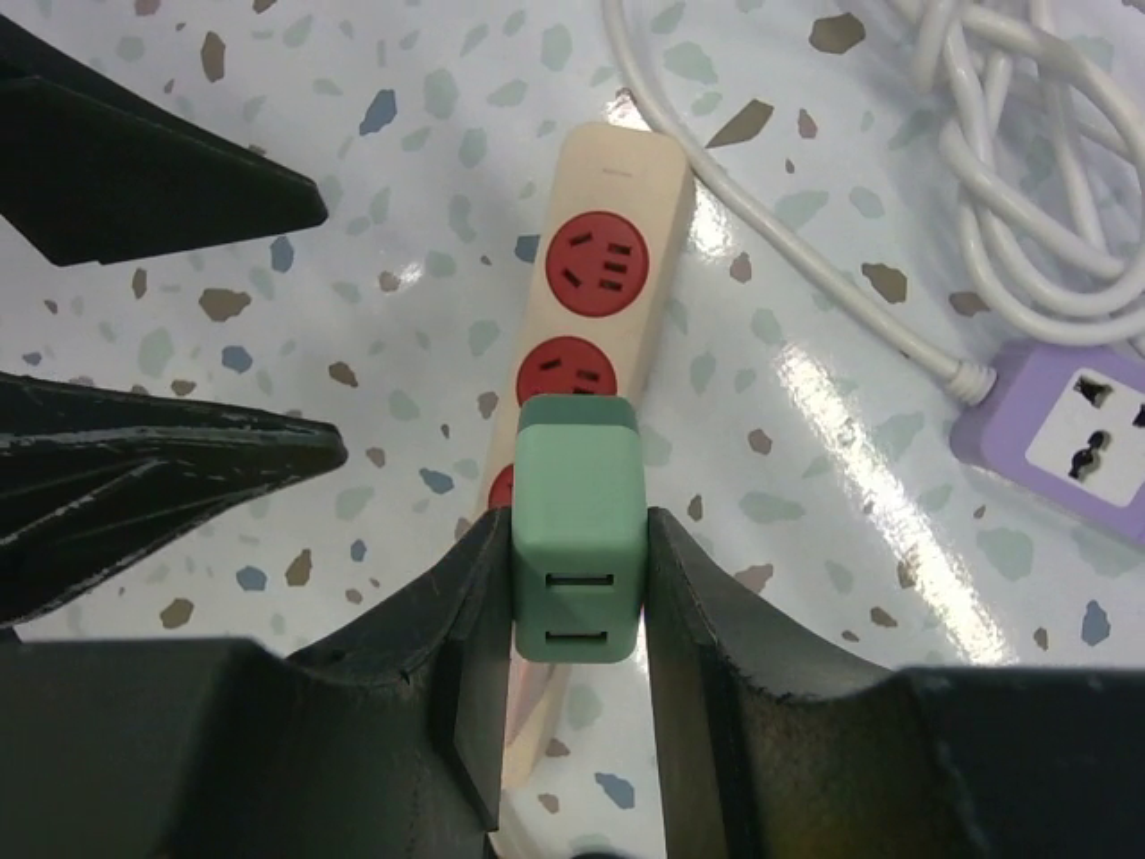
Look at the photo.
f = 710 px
Q1. Would taping a card over the right half of the image leave the purple power strip near (1060, 425) mostly uncovered?
A1. no

Q2. Counting items across the picture from one side, which side, left or right, should you count from for the purple power strip near (1060, 425) to be counted after the beige power strip near (618, 219)?
A2. left

Q3. Taking the top-left corner as the origin, which would have the minimum y pixel coordinate, the purple power strip near (1060, 425) or the beige power strip near (618, 219)?
A3. the beige power strip

